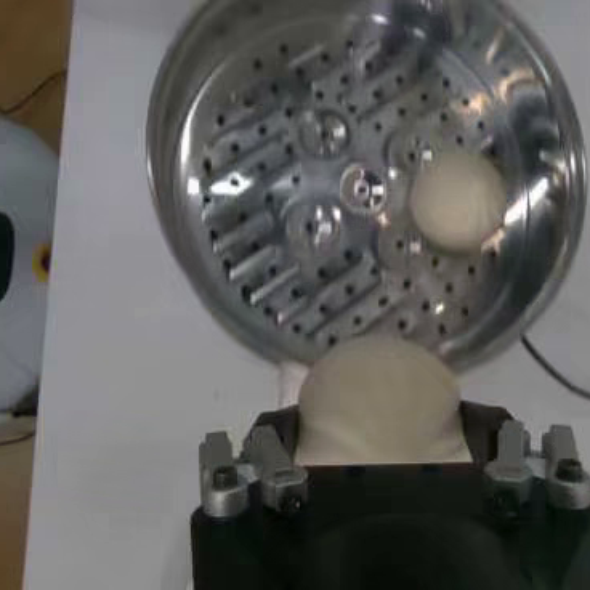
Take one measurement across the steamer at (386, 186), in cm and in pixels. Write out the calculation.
Real size ≈ 28.7 cm
Edge pixels: (151, 186), (585, 186)
Size in pixels = 585 - 151 = 434 px
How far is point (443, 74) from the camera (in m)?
0.439
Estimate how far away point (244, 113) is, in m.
0.403
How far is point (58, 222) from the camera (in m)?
0.506
